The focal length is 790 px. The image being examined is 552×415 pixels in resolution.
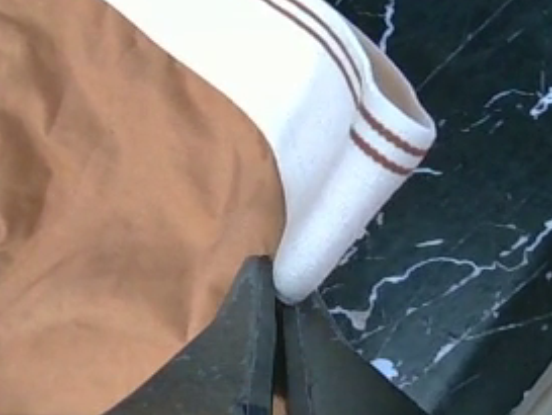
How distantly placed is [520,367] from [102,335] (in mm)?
127

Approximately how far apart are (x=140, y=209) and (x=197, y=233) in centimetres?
1.8

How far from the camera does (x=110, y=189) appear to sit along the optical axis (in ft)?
0.78

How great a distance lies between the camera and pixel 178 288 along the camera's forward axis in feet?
0.79

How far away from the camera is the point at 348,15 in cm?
22.5

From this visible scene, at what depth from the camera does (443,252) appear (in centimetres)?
23.4

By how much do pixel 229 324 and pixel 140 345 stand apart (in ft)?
0.44

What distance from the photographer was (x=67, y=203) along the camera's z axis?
0.24 metres

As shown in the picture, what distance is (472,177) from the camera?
228 mm

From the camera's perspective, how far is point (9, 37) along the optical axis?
9.22 inches

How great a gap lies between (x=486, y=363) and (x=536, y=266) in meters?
0.03

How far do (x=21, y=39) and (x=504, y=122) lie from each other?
0.14 metres

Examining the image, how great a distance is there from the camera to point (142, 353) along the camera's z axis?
0.803 feet

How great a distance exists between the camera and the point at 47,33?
233 millimetres

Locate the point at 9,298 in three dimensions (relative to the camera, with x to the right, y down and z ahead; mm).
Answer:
(-82, 28, 246)

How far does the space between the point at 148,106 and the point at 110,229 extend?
0.129ft

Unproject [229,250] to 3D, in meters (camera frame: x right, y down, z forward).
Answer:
(-0.014, 0.012, 0.236)

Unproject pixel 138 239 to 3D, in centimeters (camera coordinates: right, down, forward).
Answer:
(-4.1, 1.0, 24.0)
